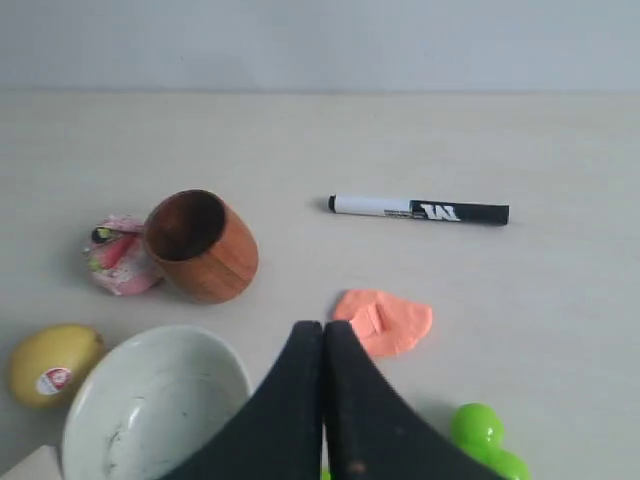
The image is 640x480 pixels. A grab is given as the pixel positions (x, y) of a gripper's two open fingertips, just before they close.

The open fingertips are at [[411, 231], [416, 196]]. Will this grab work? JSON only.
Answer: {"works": true}

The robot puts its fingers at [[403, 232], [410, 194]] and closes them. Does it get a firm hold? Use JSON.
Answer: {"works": true}

